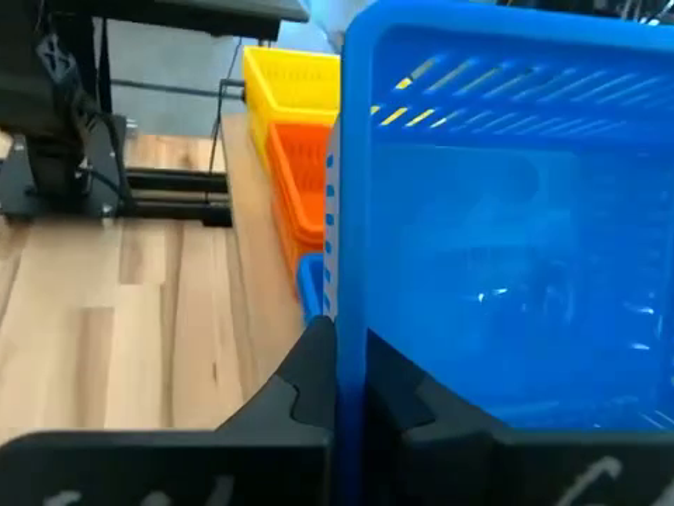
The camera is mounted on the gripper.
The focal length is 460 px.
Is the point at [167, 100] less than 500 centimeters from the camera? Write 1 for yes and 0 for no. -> 1
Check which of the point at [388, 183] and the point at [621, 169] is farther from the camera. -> the point at [621, 169]
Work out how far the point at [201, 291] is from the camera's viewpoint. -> 46.7 centimeters
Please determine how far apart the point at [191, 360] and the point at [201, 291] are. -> 8.4 centimeters
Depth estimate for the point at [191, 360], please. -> 40.7 centimeters
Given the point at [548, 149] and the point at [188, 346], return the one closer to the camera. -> the point at [548, 149]
